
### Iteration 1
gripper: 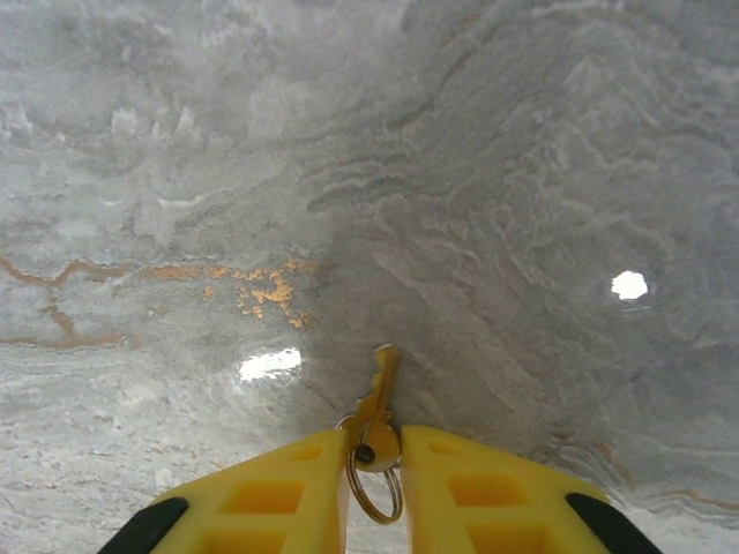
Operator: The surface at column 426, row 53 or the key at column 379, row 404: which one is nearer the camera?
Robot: the surface at column 426, row 53
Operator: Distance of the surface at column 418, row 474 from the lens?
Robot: ~2.8 inches
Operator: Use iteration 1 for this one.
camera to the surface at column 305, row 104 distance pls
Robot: ~2.8 inches

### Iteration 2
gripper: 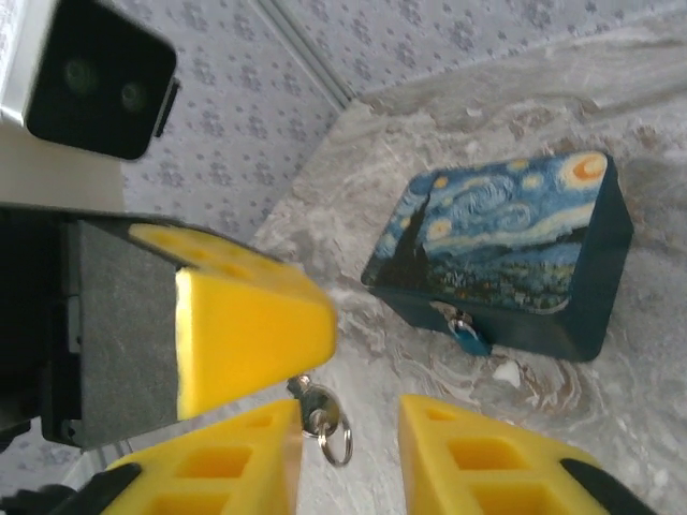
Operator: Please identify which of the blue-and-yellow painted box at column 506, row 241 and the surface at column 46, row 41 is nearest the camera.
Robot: the surface at column 46, row 41
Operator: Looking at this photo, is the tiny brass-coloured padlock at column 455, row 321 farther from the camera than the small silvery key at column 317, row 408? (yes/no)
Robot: yes

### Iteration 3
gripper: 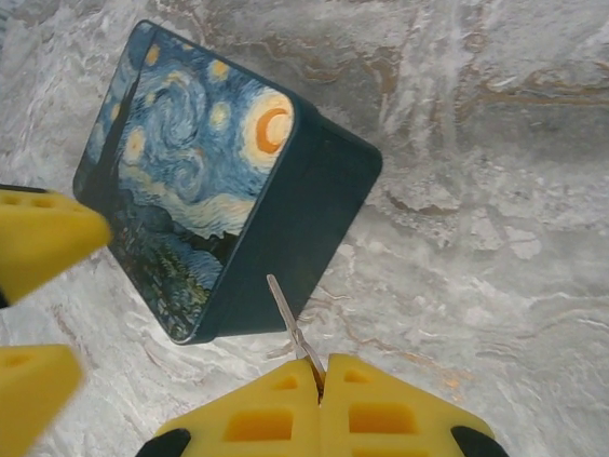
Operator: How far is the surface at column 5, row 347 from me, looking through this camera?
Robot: ~4.8 inches
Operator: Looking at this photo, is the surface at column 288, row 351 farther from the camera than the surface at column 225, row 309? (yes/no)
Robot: yes
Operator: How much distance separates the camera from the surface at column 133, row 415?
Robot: ~13.5 inches

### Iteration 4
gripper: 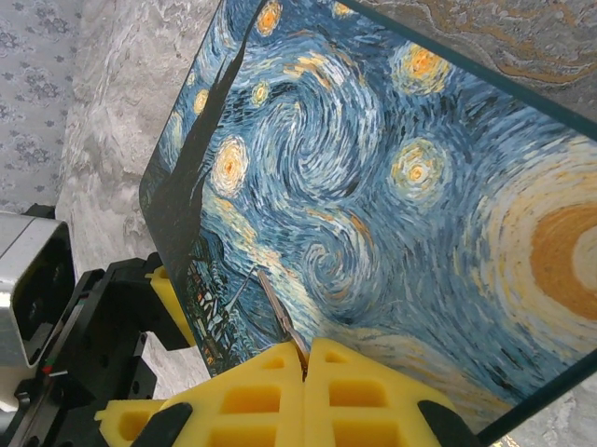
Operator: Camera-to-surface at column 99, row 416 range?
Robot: ~5.4 inches

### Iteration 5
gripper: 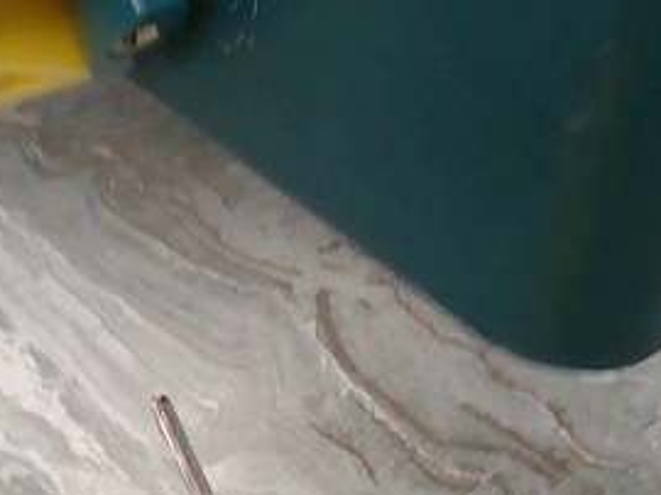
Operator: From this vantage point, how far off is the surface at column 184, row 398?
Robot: ~7.6 inches
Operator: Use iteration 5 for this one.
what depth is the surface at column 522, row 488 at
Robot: ~6.5 inches
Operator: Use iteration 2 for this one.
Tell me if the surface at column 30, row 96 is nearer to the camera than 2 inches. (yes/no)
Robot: no
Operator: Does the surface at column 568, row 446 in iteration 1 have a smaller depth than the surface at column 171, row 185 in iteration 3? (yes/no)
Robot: yes
